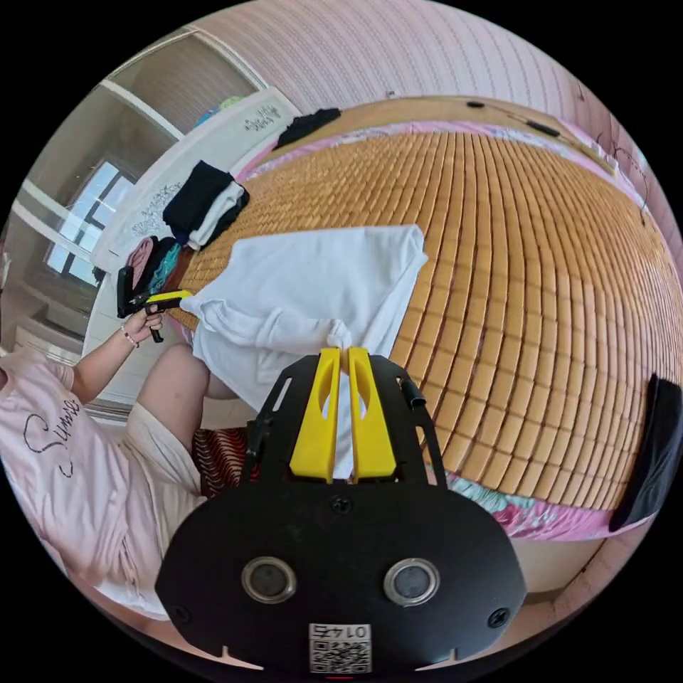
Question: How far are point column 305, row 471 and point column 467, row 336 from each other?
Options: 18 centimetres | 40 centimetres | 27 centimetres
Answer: 27 centimetres

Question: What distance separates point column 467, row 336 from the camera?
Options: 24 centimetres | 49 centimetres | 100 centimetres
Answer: 24 centimetres

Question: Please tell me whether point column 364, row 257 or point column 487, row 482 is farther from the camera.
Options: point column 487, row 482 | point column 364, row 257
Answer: point column 364, row 257

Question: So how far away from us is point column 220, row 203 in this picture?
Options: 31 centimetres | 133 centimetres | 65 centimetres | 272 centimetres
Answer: 65 centimetres

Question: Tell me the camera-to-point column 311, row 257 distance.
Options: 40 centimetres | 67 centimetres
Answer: 40 centimetres

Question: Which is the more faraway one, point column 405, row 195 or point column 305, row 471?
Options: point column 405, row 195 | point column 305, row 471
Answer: point column 405, row 195

